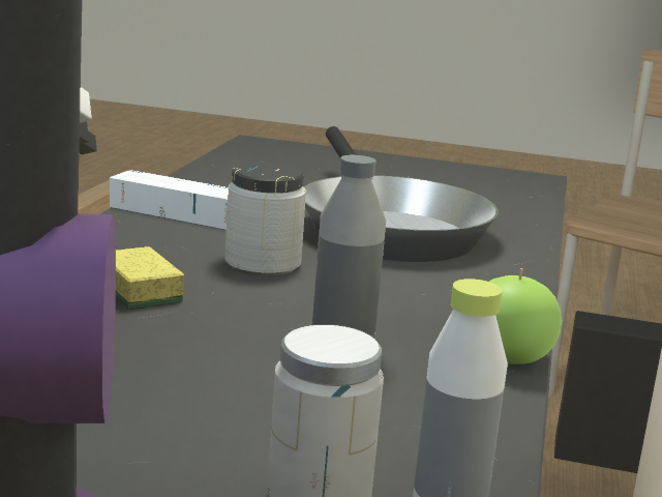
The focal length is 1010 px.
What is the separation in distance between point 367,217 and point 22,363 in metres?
0.442

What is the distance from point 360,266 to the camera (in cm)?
86.0

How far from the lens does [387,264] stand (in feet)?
3.705

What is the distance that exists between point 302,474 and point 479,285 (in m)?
0.160

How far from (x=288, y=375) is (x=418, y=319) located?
37.8cm

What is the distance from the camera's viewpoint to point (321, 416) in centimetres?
60.8

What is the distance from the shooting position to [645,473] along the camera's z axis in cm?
163.3

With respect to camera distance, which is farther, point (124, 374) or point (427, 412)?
point (124, 374)

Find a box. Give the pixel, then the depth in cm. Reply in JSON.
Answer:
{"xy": [170, 198], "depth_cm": 122.1}

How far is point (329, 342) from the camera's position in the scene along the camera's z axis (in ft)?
2.070

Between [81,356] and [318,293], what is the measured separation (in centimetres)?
44.1

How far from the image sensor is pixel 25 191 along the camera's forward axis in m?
0.460

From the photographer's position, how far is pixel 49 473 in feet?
1.634

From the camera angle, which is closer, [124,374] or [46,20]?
[46,20]

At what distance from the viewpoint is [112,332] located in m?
0.532

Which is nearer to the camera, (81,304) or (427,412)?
(81,304)

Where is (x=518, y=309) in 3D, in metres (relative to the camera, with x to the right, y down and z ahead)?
(0.159, 0.051, 0.856)

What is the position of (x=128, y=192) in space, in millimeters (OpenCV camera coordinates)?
(-249, -69, 1240)

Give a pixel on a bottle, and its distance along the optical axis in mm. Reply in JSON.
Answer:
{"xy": [462, 397], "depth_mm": 613}

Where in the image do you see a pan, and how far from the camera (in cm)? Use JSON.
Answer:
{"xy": [414, 212], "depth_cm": 131.8}

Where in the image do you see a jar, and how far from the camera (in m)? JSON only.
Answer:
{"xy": [325, 413], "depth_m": 0.607}
